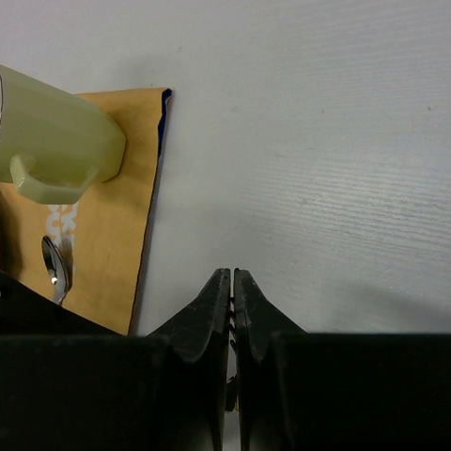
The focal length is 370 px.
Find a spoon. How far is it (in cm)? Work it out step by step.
Location: (56, 265)
Edges: (50, 238), (63, 298)
Size in pixels = sqrt((63 - 50)^2 + (298 - 238)^2) = 61 px
True size ≈ 6.2 cm
Distance = focal length * true size / size in pixels = 370 * 6.2 / 61 = 37.6 cm
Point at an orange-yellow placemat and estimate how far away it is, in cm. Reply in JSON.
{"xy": [100, 229], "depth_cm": 34.2}
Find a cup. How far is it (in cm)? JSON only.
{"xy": [24, 133], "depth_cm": 24.8}
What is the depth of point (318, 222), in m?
0.22
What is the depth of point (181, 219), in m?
0.29
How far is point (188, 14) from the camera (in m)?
0.30
